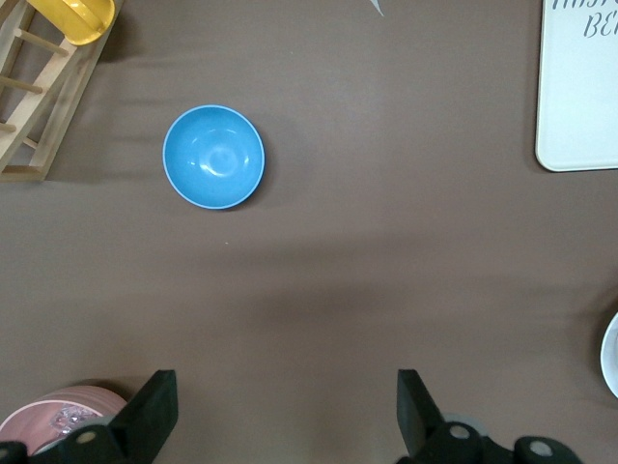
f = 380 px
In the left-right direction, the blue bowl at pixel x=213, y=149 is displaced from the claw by 0.129 m left.
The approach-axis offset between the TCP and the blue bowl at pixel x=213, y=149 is 0.377 m.
